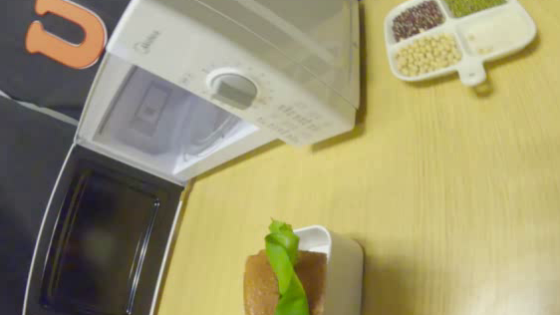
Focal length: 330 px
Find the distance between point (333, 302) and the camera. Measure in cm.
18.5 centimeters
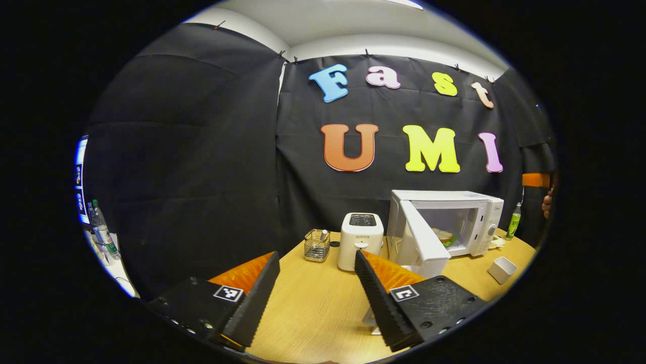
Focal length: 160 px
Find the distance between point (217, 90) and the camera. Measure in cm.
57.0 centimeters
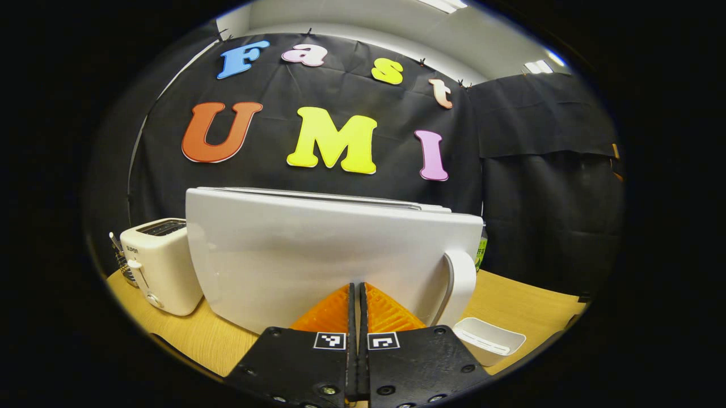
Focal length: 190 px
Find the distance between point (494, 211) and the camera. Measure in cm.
86.3 centimeters
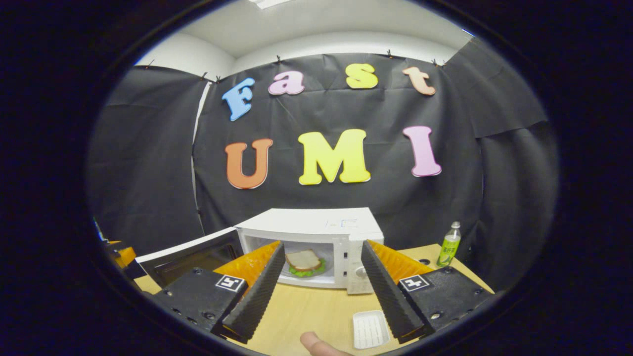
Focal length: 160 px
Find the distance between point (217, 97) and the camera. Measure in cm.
73.7 centimeters
